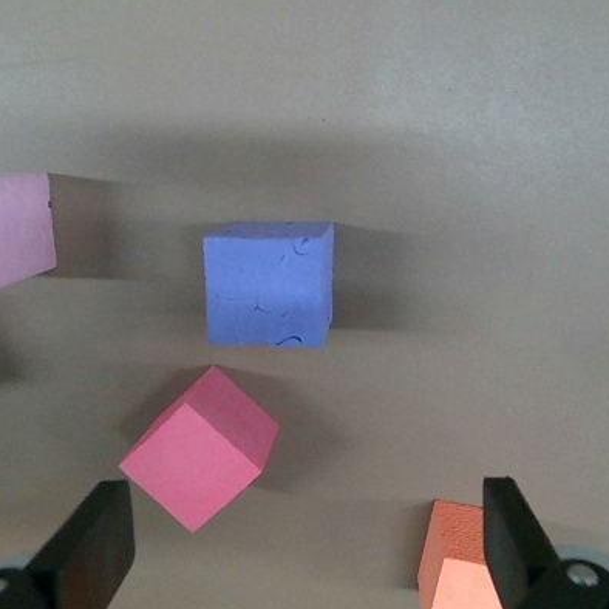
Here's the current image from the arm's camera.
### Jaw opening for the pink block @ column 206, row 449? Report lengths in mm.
around 79 mm

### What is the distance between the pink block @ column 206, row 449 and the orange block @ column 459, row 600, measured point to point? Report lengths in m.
around 0.172 m

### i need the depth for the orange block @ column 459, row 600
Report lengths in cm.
around 34.6 cm

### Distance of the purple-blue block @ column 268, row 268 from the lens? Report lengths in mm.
around 310 mm

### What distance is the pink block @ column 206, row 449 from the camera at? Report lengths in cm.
around 33.4 cm

